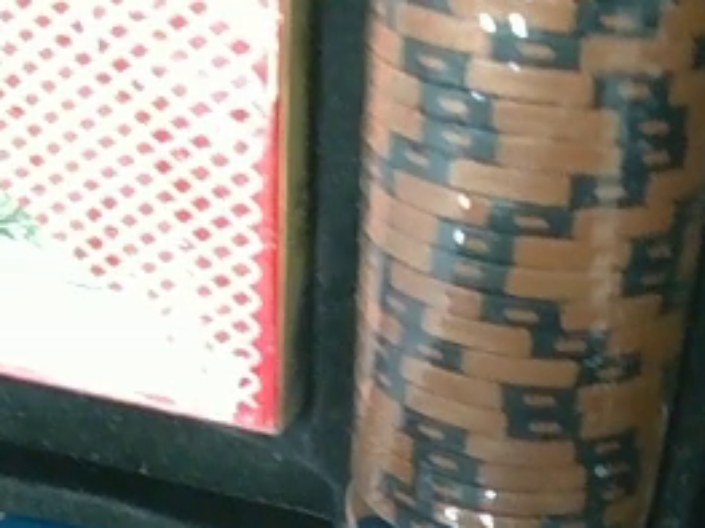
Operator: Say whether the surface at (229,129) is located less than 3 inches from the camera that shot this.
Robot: No
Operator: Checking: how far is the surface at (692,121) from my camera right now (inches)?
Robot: About 4.6 inches.
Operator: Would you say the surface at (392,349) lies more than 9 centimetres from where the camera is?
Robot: Yes
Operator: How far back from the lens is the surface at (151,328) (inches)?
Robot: That's 6.2 inches.
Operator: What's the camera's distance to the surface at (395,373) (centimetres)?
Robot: Roughly 13.2 centimetres from the viewpoint.
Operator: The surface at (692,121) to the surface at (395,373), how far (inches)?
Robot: Estimated: 1.7 inches.
